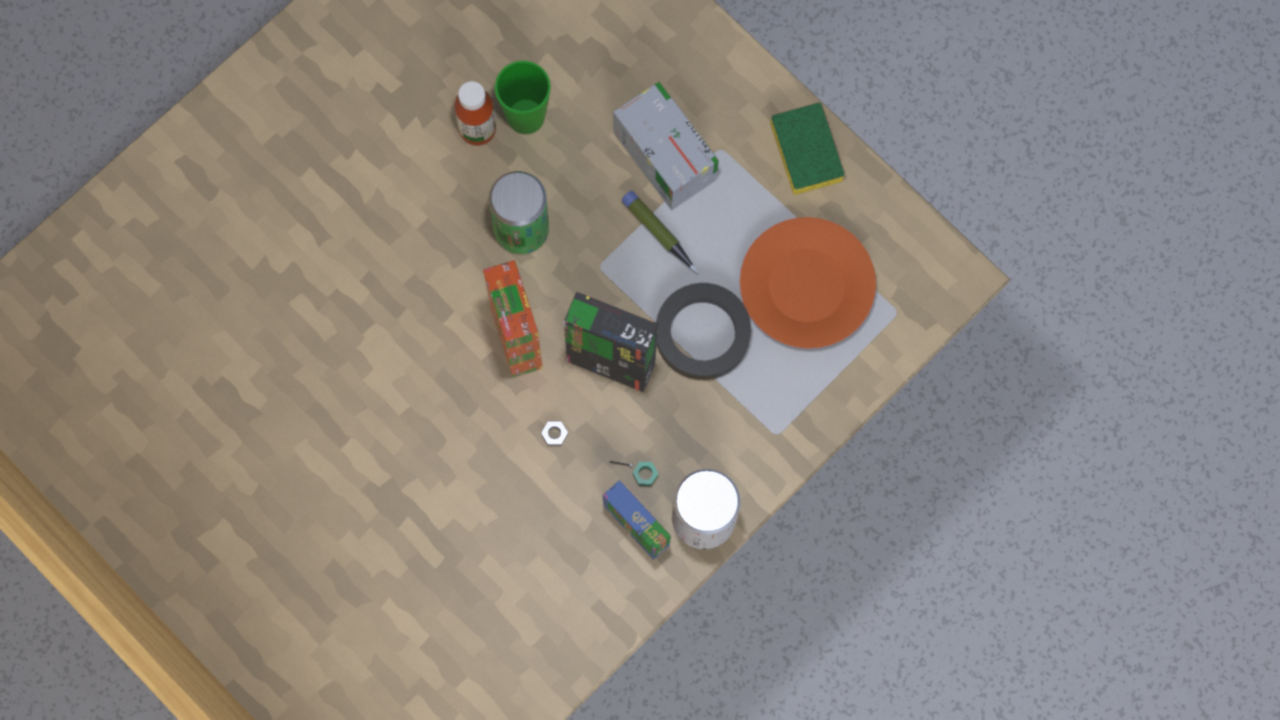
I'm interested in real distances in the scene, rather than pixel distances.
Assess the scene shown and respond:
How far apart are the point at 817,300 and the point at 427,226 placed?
1.548 ft

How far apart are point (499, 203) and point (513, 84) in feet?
0.603

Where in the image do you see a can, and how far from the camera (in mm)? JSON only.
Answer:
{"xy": [519, 212], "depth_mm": 2618}

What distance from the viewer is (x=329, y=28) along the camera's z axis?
2799 mm

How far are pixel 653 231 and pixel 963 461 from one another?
909mm

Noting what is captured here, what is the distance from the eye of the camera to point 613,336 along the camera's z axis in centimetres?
251.5

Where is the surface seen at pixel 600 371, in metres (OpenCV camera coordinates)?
(-0.046, 0.013, 2.678)

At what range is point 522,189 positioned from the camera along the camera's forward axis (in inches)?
103.32

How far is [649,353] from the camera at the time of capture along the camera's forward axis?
255.8 centimetres

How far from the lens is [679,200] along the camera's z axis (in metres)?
2.727

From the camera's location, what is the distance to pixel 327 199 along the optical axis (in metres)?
2.747

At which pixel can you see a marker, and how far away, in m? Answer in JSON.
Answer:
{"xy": [656, 227], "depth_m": 2.720}

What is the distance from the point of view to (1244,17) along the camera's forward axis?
3.615m

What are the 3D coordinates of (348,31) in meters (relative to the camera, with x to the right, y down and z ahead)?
(-0.355, -0.400, 2.798)

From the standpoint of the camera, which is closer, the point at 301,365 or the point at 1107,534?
the point at 301,365

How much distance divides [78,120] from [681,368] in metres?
1.326

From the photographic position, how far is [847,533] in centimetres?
341.2

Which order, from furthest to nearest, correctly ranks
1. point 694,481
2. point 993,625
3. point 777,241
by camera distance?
point 993,625
point 777,241
point 694,481

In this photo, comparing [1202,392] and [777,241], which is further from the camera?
[1202,392]
